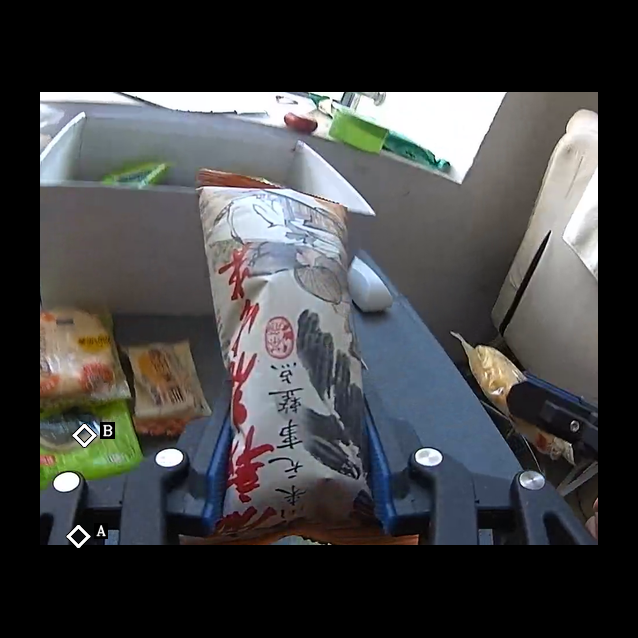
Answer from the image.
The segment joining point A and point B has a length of 16 cm.
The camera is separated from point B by 17 cm.
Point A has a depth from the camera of 5 cm.
